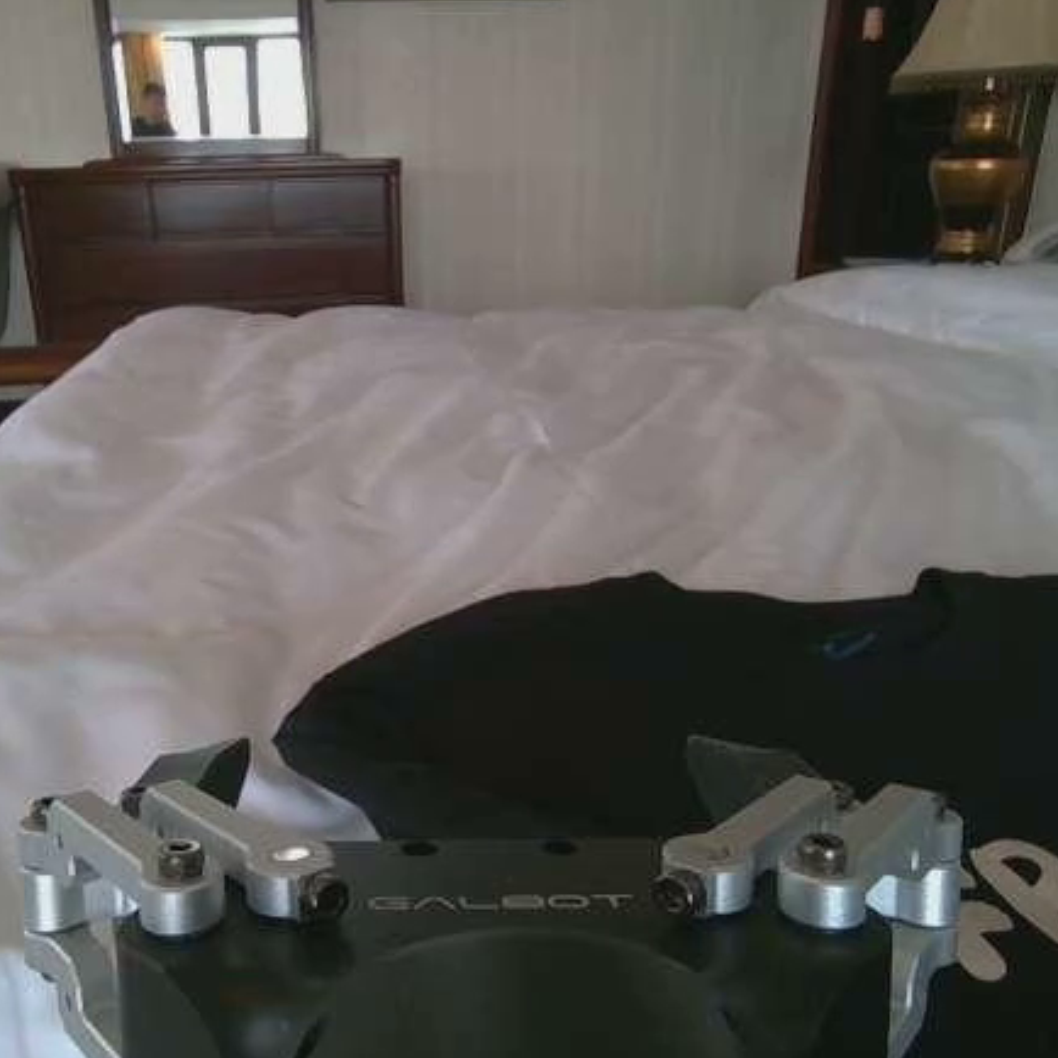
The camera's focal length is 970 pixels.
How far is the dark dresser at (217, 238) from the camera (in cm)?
288.7
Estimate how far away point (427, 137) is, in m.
3.280
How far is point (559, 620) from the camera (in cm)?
44.0
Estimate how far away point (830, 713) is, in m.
0.403
